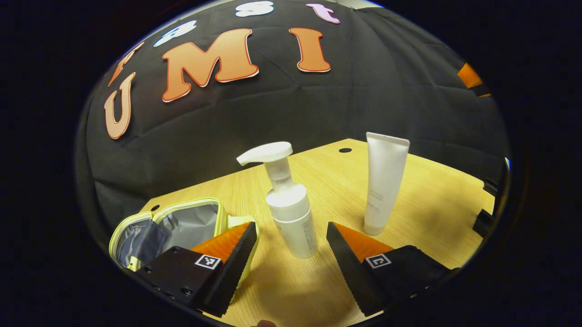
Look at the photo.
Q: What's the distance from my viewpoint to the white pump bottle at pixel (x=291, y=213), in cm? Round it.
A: Roughly 13 cm
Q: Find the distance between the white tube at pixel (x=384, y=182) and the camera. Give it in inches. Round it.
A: Roughly 5 in
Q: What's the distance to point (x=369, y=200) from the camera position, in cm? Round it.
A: Roughly 17 cm
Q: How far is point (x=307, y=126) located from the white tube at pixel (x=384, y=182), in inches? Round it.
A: Roughly 21 in
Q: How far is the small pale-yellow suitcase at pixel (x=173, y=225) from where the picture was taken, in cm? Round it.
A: Roughly 27 cm
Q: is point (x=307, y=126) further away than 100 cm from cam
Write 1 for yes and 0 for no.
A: 0
